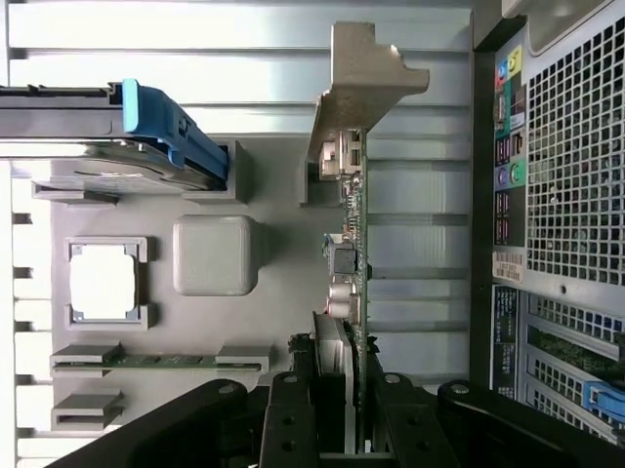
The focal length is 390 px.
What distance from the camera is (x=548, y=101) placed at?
0.205 m

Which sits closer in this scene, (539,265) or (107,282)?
(539,265)

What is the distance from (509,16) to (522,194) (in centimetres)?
10.4

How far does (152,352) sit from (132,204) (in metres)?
0.108

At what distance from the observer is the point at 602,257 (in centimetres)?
16.9

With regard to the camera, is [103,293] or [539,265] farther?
[103,293]

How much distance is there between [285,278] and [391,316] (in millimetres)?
83

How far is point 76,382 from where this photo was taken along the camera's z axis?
0.276 m

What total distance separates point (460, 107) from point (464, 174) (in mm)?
48

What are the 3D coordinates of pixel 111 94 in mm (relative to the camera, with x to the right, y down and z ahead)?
(-66, -48, 125)

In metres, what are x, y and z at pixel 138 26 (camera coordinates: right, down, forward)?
(-0.127, -0.156, 0.278)

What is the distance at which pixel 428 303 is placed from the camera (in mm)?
283

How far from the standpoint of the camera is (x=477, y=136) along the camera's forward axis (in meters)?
0.262

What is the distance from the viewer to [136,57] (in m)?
0.279

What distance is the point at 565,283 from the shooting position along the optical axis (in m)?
0.191

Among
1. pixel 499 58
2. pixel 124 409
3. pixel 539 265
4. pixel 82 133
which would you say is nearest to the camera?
pixel 82 133

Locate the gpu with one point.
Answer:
(355, 234)

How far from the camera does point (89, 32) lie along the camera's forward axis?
0.915 ft
